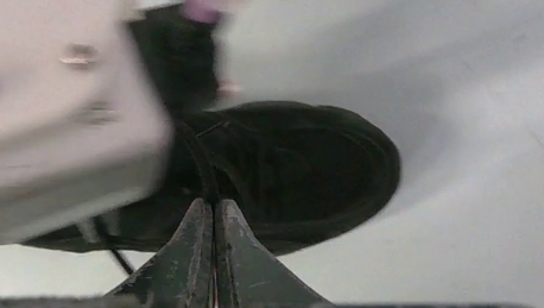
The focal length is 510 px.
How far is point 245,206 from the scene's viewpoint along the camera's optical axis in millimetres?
291

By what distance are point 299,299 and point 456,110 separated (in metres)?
0.323

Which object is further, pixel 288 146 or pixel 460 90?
pixel 460 90

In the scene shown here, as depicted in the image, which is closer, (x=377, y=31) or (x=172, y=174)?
(x=172, y=174)

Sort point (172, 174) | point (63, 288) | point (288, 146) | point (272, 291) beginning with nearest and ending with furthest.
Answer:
point (272, 291) < point (172, 174) < point (288, 146) < point (63, 288)

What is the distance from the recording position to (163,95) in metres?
0.098

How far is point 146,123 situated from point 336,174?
0.714ft

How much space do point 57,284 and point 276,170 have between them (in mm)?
196

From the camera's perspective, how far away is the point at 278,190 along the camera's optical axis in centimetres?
29.7

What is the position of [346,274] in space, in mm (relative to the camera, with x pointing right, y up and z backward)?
(51, -85, -371)

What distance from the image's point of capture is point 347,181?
0.306 m

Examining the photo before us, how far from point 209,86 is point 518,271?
337 mm

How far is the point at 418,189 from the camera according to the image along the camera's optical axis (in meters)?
0.373

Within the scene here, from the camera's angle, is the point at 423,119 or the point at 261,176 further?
the point at 423,119

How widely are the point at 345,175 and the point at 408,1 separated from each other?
0.483 feet

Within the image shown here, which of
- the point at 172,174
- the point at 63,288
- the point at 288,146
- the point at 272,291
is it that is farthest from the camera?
the point at 63,288

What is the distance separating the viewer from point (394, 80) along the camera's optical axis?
0.372 m

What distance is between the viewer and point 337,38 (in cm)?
37.1

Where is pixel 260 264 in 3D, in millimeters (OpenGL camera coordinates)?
(-2, -21, -96)

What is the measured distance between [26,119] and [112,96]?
1.6 cm

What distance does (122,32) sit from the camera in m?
0.098

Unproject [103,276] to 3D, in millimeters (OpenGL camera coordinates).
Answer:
(-124, -90, -366)

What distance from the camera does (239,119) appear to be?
0.302m
